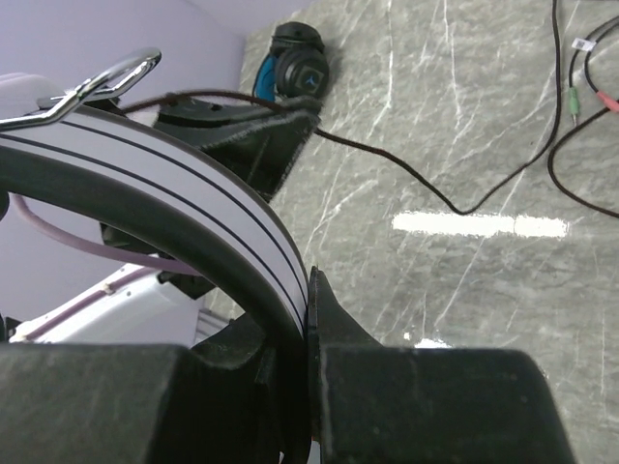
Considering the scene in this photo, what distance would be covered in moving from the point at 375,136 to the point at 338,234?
0.179 metres

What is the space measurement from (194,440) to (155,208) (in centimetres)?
4.4

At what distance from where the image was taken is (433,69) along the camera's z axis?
58.4 centimetres

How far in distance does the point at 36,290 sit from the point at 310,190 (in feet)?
1.791

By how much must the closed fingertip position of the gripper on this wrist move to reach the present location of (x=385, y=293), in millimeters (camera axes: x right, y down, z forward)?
(112, 80, 442)

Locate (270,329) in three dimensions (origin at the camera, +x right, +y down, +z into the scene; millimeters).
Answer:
(-10, 22, 82)

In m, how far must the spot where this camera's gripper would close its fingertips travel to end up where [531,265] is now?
0.405

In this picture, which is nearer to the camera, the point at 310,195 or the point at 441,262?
the point at 441,262

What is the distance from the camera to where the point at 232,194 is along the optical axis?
0.088m

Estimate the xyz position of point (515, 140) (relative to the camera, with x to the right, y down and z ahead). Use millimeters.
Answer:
(256, -115, 487)

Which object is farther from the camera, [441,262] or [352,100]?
[352,100]

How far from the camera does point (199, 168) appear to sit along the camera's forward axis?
0.085 metres

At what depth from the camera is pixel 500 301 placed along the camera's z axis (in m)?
0.473

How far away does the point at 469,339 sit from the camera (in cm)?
49.3

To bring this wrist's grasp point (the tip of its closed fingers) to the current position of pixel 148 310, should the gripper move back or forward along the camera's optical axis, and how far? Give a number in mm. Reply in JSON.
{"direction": "forward", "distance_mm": 253}

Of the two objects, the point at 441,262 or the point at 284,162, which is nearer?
the point at 284,162

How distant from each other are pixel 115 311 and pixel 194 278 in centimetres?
8.6

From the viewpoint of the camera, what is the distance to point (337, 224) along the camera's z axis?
67.8 centimetres

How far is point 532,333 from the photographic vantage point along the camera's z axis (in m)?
0.444

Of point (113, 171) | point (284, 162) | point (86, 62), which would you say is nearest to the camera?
point (113, 171)

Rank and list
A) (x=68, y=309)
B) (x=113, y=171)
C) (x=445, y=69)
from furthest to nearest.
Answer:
(x=445, y=69), (x=68, y=309), (x=113, y=171)

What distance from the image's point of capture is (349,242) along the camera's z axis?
0.653m

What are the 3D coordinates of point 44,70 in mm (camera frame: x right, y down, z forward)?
(-502, -296, 695)

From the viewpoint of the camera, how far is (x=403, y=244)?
1.903 feet

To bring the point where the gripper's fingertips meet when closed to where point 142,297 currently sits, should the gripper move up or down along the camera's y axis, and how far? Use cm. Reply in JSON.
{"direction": "down", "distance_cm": 5.1}

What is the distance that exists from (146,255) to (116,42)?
0.638m

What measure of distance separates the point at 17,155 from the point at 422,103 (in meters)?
0.597
